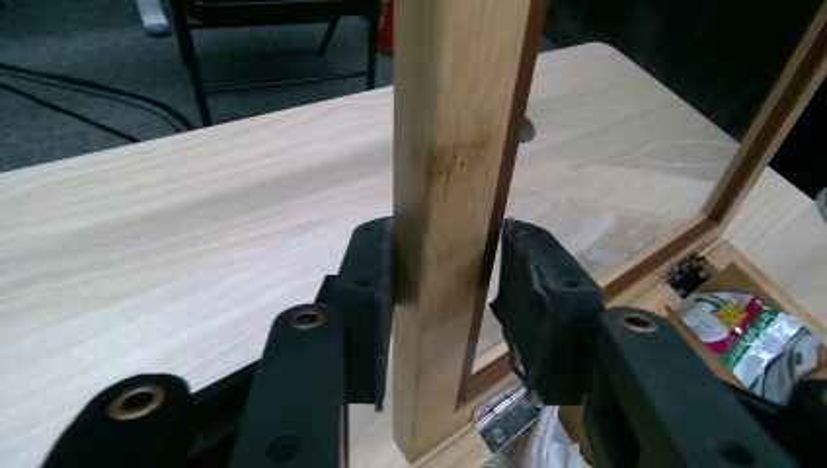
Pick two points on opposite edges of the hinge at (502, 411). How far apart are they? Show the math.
Actual size: about 1.8 cm
Opposite edges: (492, 397), (518, 433)
Apparent size = sqrt((518 - 492)^2 + (433 - 397)^2) = 44 px
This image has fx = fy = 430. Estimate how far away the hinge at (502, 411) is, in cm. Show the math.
Depth = focal length * actual size / apparent size = 430 * 1.8 / 44 = 17.6 cm
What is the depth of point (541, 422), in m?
0.165
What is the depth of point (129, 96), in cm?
114.9
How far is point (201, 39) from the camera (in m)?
1.348
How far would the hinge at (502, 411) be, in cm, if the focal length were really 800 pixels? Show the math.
Depth = focal length * actual size / apparent size = 800 * 1.8 / 44 = 32.7 cm
